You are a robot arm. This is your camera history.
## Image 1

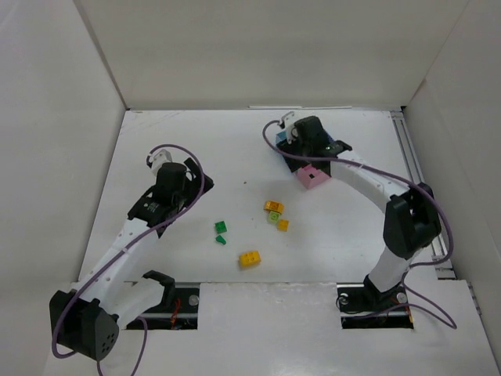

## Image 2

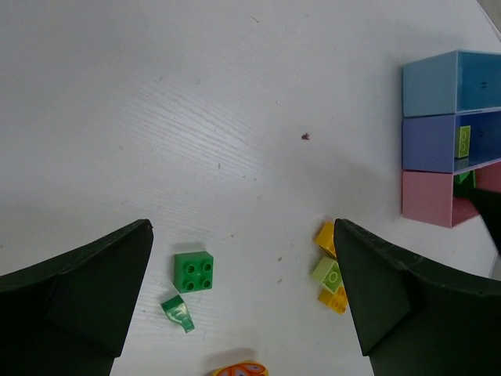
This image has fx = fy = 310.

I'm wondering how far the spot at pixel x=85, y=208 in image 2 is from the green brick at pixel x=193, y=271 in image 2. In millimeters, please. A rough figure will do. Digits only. 104
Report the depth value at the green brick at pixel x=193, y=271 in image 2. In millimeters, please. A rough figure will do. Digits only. 274
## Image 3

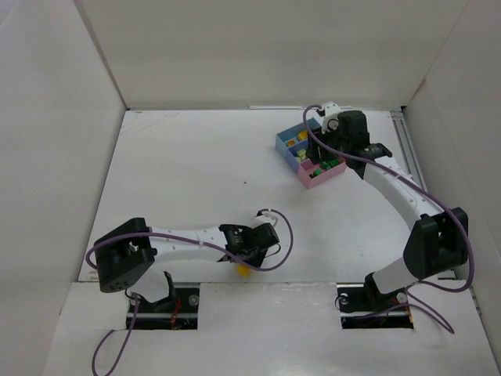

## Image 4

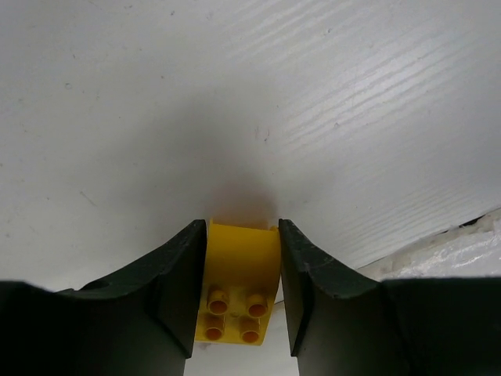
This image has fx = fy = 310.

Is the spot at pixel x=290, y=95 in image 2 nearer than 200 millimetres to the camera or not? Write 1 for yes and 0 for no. 0
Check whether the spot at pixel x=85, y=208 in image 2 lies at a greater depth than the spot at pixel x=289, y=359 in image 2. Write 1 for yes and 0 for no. 0
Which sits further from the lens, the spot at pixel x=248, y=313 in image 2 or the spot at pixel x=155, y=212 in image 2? spot at pixel x=248, y=313 in image 2
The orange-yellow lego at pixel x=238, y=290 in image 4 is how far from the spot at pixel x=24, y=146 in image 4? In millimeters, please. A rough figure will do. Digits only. 111
